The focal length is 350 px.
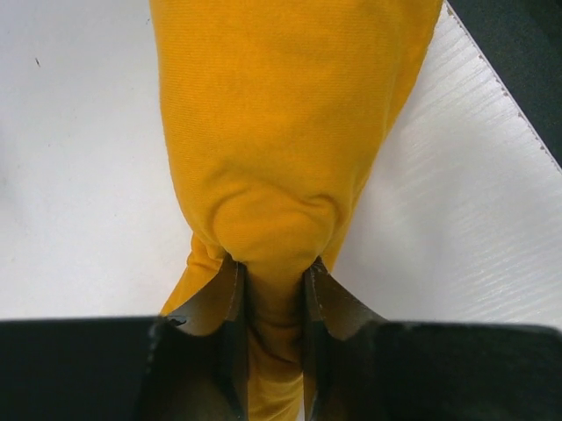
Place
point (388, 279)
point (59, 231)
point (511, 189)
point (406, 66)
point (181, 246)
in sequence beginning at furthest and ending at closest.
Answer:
point (59, 231), point (181, 246), point (388, 279), point (511, 189), point (406, 66)

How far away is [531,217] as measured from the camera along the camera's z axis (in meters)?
0.129

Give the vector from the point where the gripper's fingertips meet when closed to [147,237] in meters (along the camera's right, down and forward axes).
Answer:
(-0.072, -0.006, 0.037)

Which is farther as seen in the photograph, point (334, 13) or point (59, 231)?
point (59, 231)

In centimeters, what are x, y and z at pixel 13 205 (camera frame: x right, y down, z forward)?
(-16.9, -0.7, 21.3)

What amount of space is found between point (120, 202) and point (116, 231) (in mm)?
18

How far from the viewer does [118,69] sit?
169mm

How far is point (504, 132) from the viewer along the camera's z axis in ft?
0.412

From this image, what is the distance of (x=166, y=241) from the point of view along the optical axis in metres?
0.183

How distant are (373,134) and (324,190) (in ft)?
0.076

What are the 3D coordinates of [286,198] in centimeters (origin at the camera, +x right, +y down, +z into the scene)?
(0.1, -0.5, 10.4)

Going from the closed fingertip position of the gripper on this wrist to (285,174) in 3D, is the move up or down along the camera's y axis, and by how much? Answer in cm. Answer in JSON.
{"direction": "up", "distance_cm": 2.9}

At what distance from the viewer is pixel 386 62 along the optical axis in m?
0.098

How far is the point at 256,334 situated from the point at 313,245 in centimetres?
3.9

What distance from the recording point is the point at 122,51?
0.166 meters

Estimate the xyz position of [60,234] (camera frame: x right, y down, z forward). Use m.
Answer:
(-0.135, 0.011, 0.206)

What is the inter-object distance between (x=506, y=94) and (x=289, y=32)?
8.6 cm

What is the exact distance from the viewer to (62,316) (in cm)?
22.2

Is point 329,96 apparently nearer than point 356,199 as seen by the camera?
Yes

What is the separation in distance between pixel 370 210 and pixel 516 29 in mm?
83

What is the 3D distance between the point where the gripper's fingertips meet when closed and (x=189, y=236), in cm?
5.5

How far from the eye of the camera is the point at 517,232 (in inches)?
5.17

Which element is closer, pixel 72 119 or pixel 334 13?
pixel 334 13

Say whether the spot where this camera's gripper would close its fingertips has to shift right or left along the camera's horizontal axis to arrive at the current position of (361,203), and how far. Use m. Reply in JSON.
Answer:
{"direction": "right", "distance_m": 0.035}

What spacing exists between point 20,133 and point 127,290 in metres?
0.111

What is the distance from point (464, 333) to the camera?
0.106 feet

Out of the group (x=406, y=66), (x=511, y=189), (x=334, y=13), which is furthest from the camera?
(x=511, y=189)
